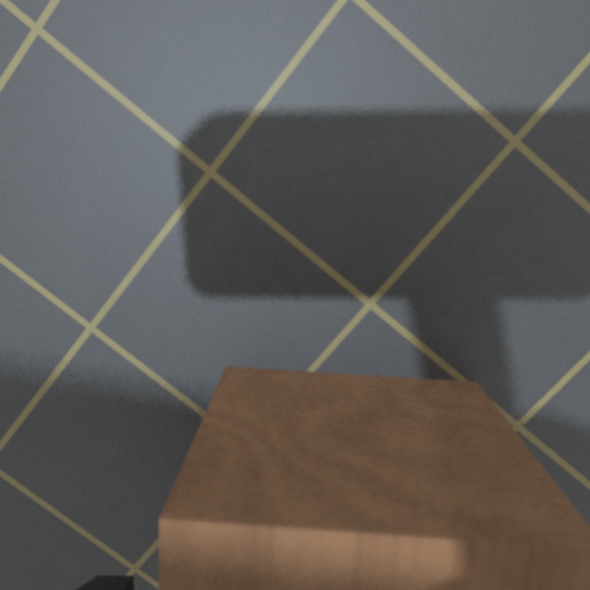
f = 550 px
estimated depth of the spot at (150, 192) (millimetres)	91
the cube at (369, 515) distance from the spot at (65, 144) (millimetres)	73
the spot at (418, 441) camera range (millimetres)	73
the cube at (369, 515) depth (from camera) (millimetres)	57
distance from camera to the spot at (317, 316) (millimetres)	95
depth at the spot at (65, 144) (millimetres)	90
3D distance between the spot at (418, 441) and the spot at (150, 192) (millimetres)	57
